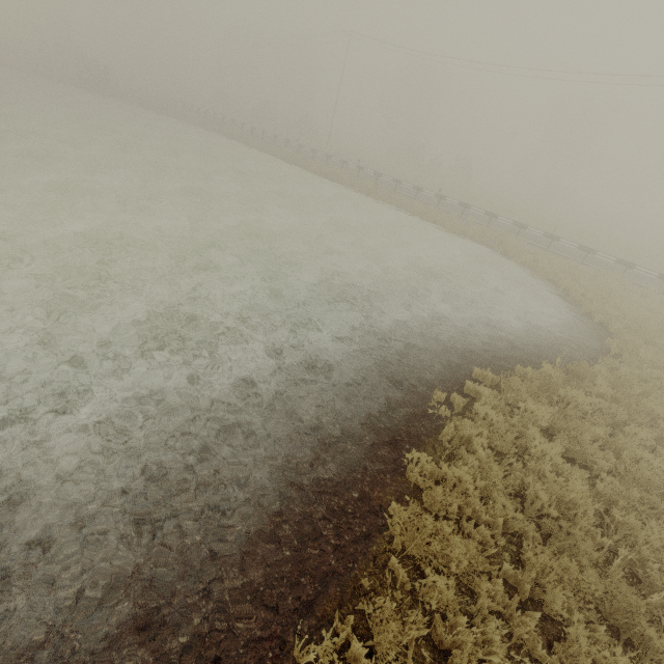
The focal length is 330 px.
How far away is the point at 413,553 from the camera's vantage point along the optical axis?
425 cm

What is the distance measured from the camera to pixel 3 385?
5.31 metres

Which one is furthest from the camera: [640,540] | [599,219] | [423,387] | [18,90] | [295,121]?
[295,121]

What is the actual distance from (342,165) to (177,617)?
31643 millimetres

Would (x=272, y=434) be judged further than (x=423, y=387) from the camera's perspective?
No

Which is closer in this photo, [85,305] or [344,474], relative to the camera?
[344,474]

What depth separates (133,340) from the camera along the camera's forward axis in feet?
22.3

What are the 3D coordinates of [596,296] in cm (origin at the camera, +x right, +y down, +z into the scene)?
(1145, -155, 1439)

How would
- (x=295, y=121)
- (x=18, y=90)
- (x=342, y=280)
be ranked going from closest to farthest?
(x=342, y=280)
(x=18, y=90)
(x=295, y=121)

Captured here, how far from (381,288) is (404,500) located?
7.69 metres

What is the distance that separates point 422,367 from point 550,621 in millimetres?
4734

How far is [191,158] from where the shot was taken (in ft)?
76.9

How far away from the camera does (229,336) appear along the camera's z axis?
750 cm

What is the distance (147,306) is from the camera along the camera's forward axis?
7906 millimetres

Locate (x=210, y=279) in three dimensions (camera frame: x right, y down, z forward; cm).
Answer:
(-353, -152, 962)

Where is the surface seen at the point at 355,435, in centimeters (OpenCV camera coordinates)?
(41, 180, 578)

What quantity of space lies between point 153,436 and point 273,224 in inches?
475

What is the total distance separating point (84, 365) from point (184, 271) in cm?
447

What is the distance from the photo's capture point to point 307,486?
4836 millimetres

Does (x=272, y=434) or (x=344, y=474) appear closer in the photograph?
(x=344, y=474)
